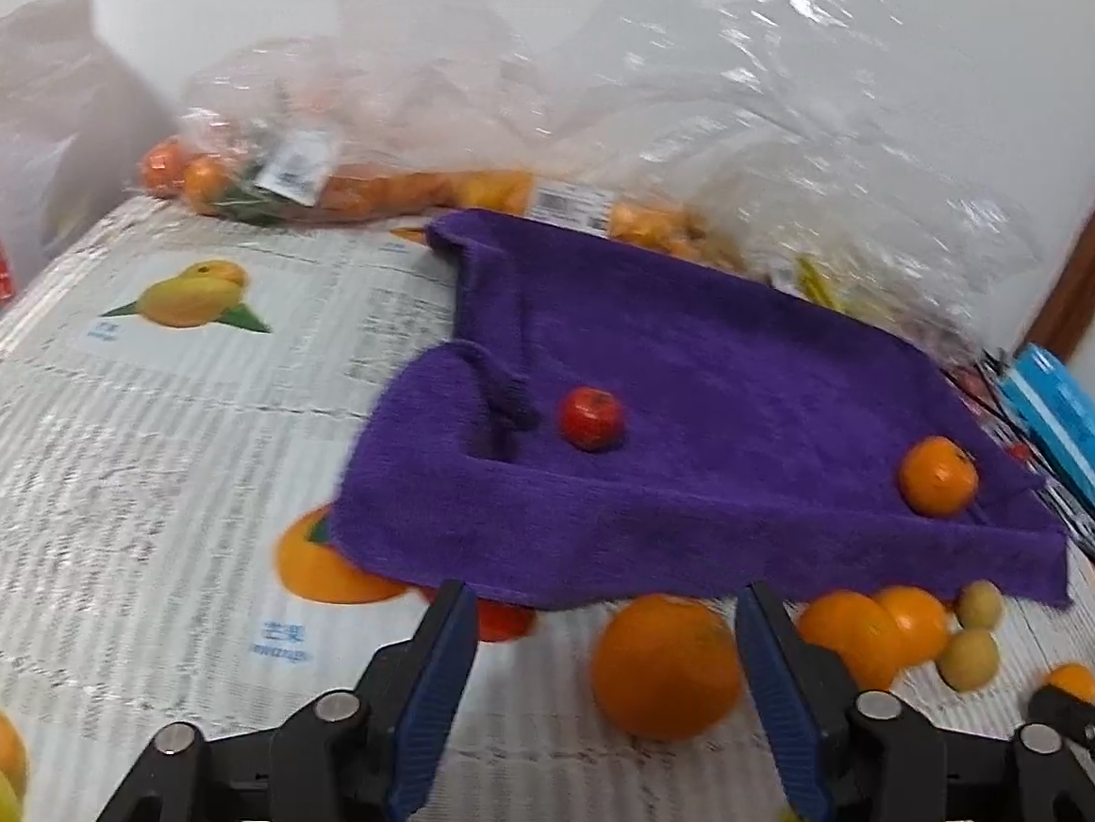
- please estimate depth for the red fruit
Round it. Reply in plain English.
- 22 cm or so.
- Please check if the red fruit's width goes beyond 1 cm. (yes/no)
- yes
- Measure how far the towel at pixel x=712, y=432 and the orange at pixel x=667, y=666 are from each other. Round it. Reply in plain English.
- roughly 15 cm
